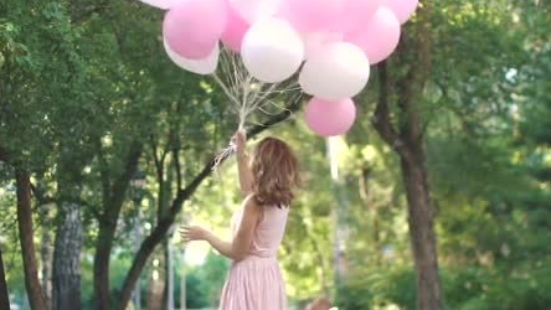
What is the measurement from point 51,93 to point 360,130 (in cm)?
1808

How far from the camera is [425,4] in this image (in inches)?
758

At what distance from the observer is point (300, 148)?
43345 millimetres

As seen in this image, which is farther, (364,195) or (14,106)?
(364,195)

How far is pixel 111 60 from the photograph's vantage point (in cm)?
1692

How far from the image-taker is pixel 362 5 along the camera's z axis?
8085 mm

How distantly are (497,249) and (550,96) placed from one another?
14.3 meters

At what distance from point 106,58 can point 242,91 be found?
303 inches

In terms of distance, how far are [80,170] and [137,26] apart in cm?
391

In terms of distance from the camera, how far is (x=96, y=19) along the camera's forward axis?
17372 millimetres

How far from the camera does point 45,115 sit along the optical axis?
1635cm

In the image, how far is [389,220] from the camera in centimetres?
4755

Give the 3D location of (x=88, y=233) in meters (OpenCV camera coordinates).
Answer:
(-3.92, 1.66, 25.71)

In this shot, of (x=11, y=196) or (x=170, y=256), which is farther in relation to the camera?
(x=170, y=256)

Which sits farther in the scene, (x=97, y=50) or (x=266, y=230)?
(x=97, y=50)

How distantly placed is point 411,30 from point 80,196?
6.97 m

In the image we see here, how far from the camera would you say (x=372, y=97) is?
71.9ft

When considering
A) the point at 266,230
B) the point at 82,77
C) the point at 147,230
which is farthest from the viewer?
the point at 147,230

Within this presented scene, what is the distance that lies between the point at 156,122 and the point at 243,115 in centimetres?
1358

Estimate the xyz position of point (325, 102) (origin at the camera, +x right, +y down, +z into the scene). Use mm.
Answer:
(350, -368, 8575)

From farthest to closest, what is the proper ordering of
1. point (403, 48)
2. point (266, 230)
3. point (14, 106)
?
point (403, 48) > point (14, 106) > point (266, 230)

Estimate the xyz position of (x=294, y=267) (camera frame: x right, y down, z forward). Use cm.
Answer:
(91, 532, 5821)

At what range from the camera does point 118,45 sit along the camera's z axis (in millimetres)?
19825
